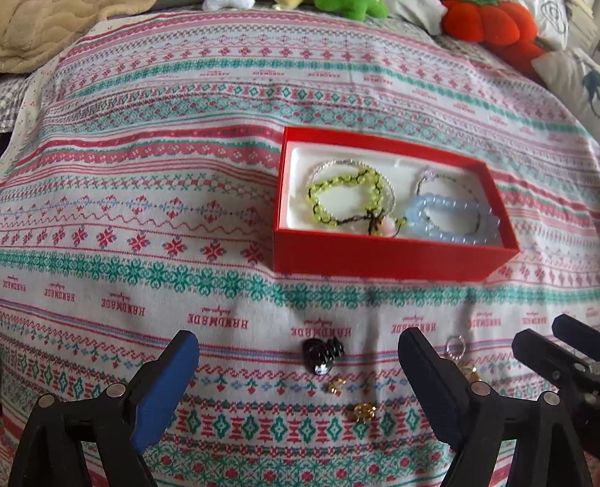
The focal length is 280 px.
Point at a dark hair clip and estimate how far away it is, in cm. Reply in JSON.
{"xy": [323, 354], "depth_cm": 16.4}
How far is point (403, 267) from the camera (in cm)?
17.8
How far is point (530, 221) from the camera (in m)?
0.24
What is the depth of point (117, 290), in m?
0.16
